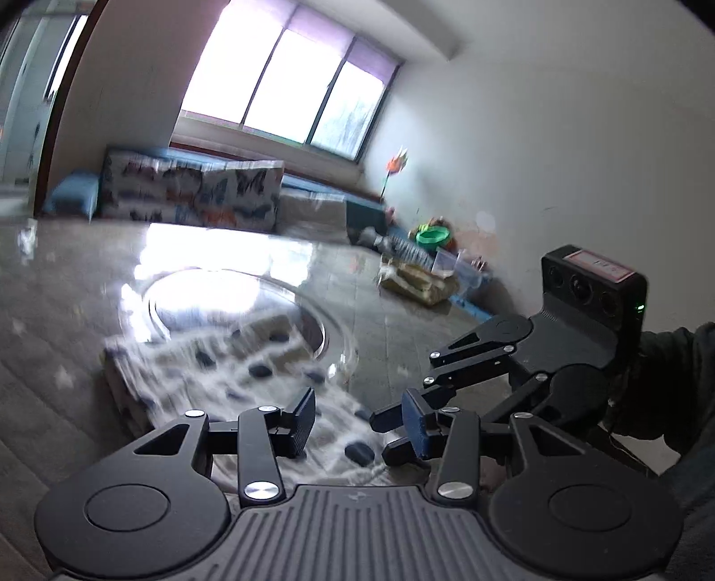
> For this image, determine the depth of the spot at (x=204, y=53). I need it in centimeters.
Estimated at 182.8cm.
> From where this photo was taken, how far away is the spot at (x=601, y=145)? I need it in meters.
Estimated at 1.534m.
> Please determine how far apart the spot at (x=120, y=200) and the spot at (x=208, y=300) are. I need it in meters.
Around 1.461m, point to point.
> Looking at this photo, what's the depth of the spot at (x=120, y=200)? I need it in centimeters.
Around 128.1cm.
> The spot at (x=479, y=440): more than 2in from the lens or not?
Yes.
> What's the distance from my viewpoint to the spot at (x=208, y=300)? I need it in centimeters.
Around 39.3cm.
